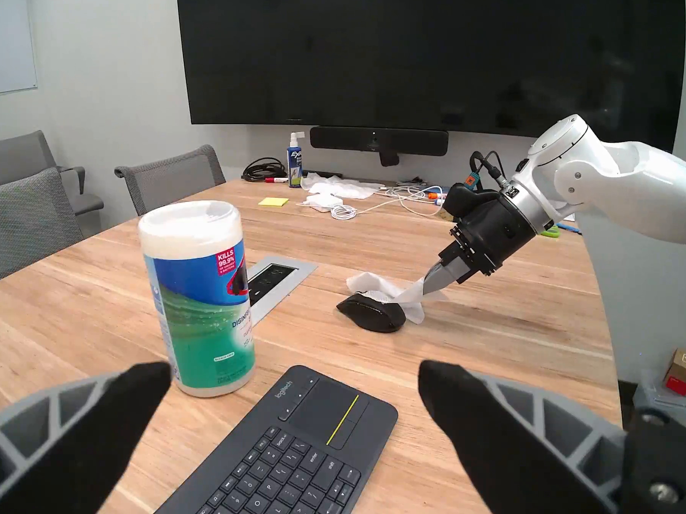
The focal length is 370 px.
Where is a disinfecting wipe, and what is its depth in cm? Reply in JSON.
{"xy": [190, 241], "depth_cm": 34.6}
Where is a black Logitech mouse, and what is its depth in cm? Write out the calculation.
Pixel: (379, 317)
Opposite edges: (337, 304), (404, 322)
Size in the image = sqrt((404 - 337)^2 + (322 - 304)^2) = 69 px
True size ≈ 10.3 cm
Depth = focal length * true size / size in the image = 370 * 10.3 / 69 = 55.2 cm
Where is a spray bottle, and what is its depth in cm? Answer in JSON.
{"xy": [295, 173], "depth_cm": 130.2}
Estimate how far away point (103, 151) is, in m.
2.094
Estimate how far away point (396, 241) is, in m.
0.854
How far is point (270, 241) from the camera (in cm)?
87.0
